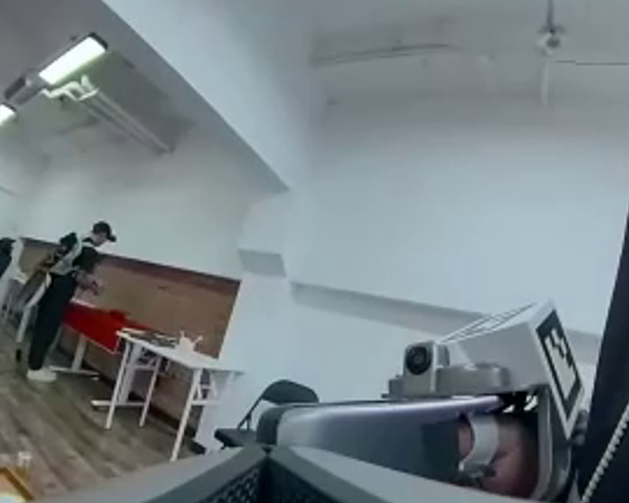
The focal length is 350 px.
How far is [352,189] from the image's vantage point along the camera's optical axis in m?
2.579

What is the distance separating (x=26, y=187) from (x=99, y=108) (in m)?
2.960

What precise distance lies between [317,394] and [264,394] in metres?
0.365

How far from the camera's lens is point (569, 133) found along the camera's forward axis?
212.9 cm

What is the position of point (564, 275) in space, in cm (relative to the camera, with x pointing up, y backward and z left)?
(-12.2, -190.6, -148.8)

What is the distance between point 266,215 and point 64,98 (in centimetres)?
272.7

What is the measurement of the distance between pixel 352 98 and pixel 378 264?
146.0 centimetres

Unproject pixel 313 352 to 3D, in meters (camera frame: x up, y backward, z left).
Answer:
(-0.705, -2.389, -0.001)

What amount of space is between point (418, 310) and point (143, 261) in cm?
274.4

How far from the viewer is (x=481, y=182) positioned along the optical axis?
2256 millimetres

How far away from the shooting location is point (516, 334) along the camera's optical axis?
0.571ft

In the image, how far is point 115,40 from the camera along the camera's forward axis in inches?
54.37

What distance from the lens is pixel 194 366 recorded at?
6.424 ft

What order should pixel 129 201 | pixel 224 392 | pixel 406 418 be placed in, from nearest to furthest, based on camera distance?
pixel 406 418, pixel 224 392, pixel 129 201

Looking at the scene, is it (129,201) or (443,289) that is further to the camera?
(129,201)

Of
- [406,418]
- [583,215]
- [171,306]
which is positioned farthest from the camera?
[171,306]

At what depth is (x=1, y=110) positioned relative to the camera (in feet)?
11.360

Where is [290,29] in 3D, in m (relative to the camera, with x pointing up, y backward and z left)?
(1.616, -2.347, 0.139)

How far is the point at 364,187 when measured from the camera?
2.548 metres

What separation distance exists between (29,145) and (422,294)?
20.344ft

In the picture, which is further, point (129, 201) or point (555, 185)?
point (129, 201)

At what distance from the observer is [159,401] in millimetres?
2791

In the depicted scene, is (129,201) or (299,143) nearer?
(299,143)
